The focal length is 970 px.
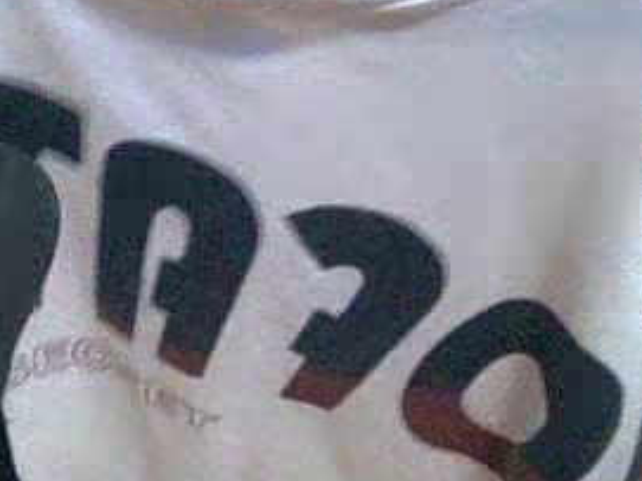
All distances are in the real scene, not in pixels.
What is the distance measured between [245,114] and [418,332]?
0.316 feet

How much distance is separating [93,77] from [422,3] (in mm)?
111

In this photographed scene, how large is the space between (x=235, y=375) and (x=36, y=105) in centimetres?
12.7

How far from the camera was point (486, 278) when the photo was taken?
0.311 m

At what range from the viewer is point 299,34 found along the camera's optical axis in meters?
0.272

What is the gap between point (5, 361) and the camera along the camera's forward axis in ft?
0.285

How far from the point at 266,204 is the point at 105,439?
0.150 meters

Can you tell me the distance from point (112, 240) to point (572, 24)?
0.571 feet

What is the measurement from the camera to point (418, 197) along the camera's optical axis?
29.9 centimetres

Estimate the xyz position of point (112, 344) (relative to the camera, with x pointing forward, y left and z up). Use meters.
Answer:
(0.376, 0.081, -0.040)

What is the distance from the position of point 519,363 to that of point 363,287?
57 millimetres

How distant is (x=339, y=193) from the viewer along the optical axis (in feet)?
0.998

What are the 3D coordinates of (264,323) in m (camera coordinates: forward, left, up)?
(0.348, 0.021, -0.029)

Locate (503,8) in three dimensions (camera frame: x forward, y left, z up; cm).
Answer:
(25.6, -4.9, 6.2)

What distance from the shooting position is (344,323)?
34.0cm

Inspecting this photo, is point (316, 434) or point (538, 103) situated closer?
point (538, 103)

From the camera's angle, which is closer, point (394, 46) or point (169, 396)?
point (394, 46)

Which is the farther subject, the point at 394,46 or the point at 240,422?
the point at 240,422

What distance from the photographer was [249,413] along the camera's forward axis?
0.378 metres

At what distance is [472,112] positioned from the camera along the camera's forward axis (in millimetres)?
278

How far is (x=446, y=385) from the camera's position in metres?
0.344
